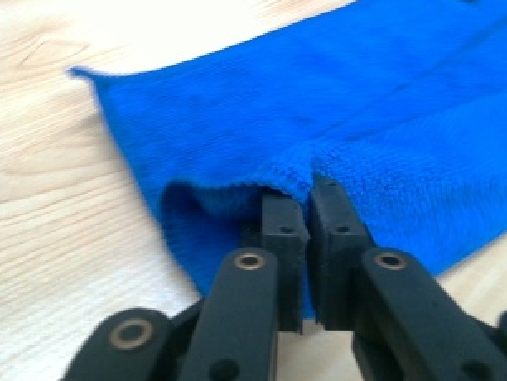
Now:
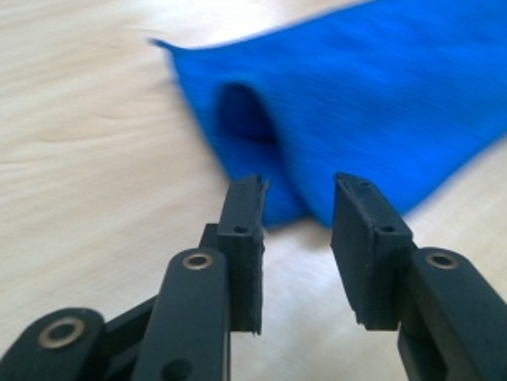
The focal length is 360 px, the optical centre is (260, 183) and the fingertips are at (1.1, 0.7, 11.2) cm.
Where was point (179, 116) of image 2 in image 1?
[111, 168]
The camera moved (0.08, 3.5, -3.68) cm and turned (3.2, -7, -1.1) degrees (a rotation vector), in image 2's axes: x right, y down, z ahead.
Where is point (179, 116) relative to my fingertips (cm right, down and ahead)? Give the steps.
Same point in image 1: (111, 168)
Lens distortion: small
Corrected for the turn = (111, 168) rotated by (-3.2, 7, 1.1) degrees = (160, 186)
Disparity in y = 186 - 116 = 70 px
Pixels from centre = 186 - 183 = 3 px
Depth = (focal length * move down - pixels from centre * move ahead) / disparity = (360 * 3.5 - 3 * (-3.68)) / 70 = (1260 - (-11.04)) / 70 = 1271.04 / 70 = 18.2 cm
Right of the camera = (x - centre x) * depth / focal length = (179 - 260) * 18.2 / 360 = -4.1 cm
Down from the camera = (y - centre y) * depth / focal length = (116 - 183) * 18.2 / 360 = -3.4 cm
Offset = (right, down, depth) - fingertips = (-4.1, -3.4, 18.2) - (1.1, 0.7, 11.2) = (-5.2, -4.1, 7.0) cm
Between the fingers? no
